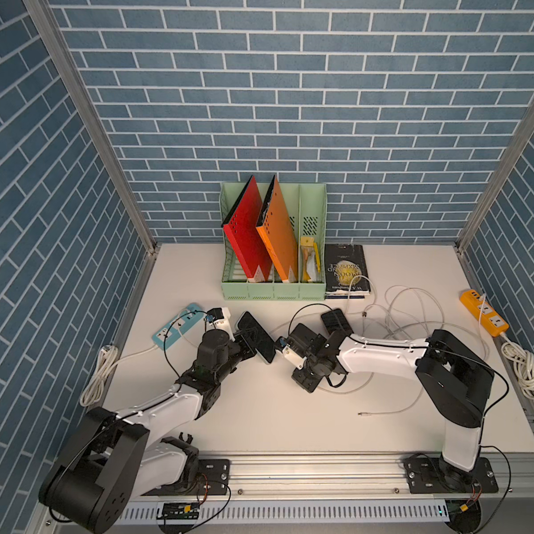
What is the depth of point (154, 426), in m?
0.49
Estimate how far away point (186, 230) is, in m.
1.23
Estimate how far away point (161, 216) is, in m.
1.18
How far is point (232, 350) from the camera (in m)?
0.77
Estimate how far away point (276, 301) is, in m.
1.06
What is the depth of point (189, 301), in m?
1.06
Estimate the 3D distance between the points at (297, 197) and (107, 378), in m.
0.79
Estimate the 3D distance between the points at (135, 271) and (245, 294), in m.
0.44
